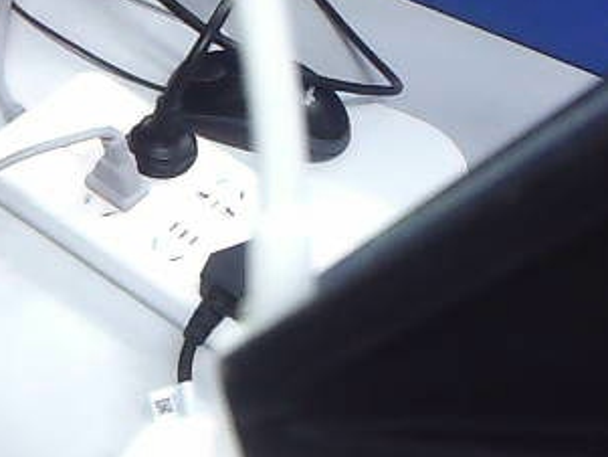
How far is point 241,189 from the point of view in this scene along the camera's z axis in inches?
19.47

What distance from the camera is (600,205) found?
0.203ft

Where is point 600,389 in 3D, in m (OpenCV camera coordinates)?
(0.021, 0.011, 0.063)

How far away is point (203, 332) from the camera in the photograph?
42.6 cm

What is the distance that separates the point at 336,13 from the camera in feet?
2.36

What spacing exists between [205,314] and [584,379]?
14.61 inches

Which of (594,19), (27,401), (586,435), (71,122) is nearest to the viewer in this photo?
(586,435)

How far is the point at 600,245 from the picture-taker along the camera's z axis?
0.205ft

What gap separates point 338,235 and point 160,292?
11.5cm

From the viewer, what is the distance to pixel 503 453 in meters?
0.07

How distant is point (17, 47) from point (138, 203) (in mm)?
158

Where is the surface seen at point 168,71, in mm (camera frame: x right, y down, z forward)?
(-83, -96, 578)

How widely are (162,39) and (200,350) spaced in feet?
0.75

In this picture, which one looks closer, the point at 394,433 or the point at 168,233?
the point at 394,433

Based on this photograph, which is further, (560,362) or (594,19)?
(594,19)

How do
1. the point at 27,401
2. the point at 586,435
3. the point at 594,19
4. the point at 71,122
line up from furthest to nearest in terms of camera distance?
1. the point at 594,19
2. the point at 71,122
3. the point at 27,401
4. the point at 586,435

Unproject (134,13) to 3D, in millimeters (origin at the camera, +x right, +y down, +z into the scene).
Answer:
(-108, -138, 606)

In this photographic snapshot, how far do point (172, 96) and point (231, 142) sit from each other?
0.07 meters

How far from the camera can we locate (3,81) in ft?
1.78

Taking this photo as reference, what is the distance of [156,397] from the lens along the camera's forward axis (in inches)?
16.44

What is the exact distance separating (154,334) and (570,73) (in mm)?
435

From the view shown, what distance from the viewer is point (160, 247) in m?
0.46

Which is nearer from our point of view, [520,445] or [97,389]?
[520,445]
